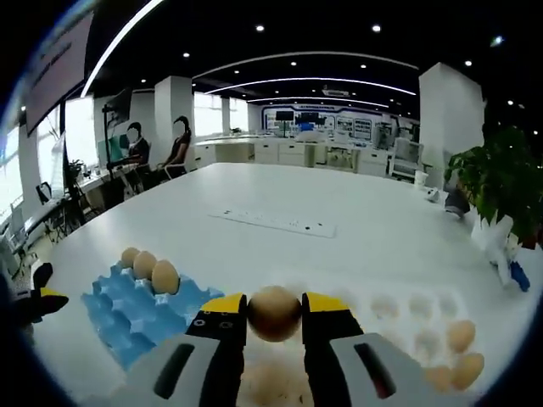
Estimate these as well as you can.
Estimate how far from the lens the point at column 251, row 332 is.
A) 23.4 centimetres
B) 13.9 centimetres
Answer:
B
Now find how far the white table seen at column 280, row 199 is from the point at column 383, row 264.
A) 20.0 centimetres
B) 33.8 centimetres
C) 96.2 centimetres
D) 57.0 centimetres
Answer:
B
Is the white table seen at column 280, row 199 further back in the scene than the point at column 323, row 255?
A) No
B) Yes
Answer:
B
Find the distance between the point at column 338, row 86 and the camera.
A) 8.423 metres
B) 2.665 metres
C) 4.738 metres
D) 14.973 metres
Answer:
C
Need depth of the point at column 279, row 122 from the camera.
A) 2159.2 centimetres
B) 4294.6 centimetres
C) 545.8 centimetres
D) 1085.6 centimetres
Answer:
C
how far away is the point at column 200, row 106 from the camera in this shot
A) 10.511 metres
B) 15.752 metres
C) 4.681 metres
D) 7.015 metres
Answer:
C
